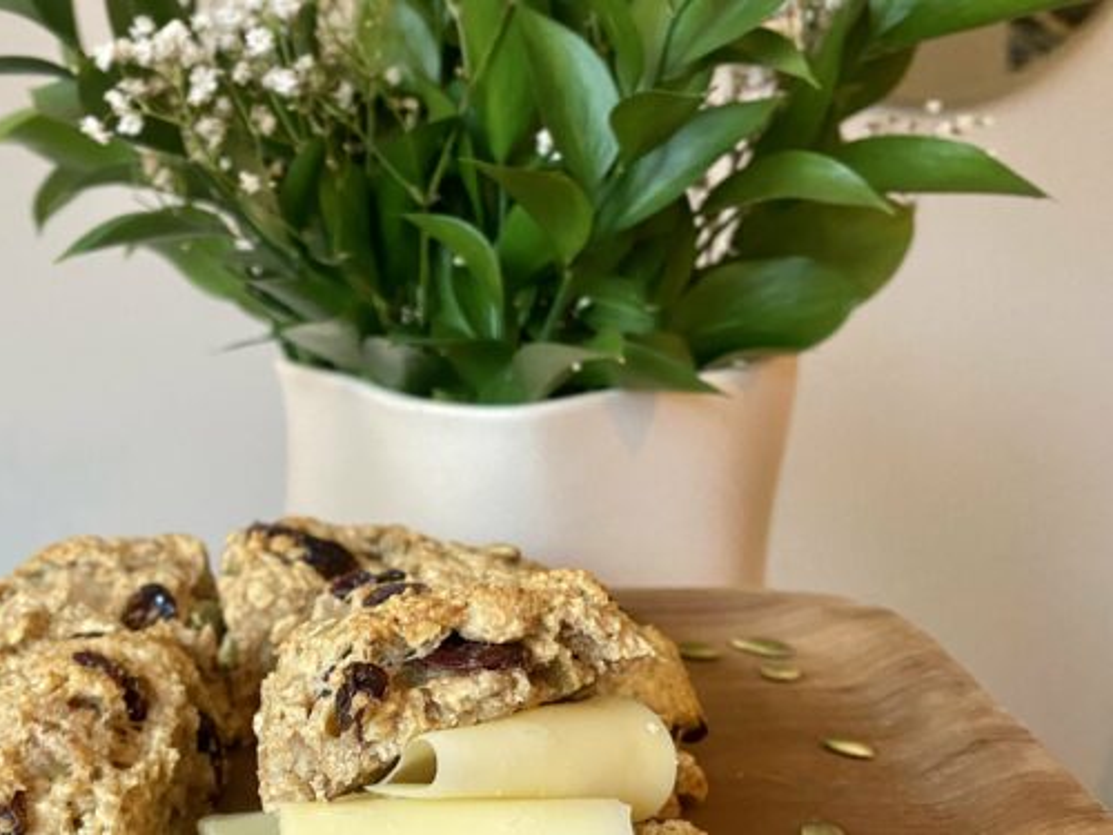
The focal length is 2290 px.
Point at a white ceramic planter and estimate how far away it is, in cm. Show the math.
Location: (555, 470)
Edge pixels: (288, 453), (773, 488)
Size in the image = sqrt((773 - 288)^2 + (488 - 453)^2) = 486 px
Physical size: about 12.7 cm
Distance = focal length * physical size / size in the image = 2290 * 12.7 / 486 = 59.8 cm
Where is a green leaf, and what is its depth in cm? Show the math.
Location: (931, 168)
Edge pixels: (835, 152), (1042, 192)
Size in the image = sqrt((1042 - 835)^2 + (192 - 152)^2) = 211 px
Physical size: about 5.3 cm
Distance = focal length * physical size / size in the image = 2290 * 5.3 / 211 = 57.5 cm
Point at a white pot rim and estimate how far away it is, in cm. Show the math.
Location: (515, 408)
Edge pixels: (279, 372), (791, 359)
Size in the image = sqrt((791 - 279)^2 + (372 - 359)^2) = 512 px
Physical size: about 13.3 cm
Distance = focal length * physical size / size in the image = 2290 * 13.3 / 512 = 59.5 cm
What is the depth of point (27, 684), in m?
0.49
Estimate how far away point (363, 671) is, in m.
0.46
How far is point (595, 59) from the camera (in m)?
0.55
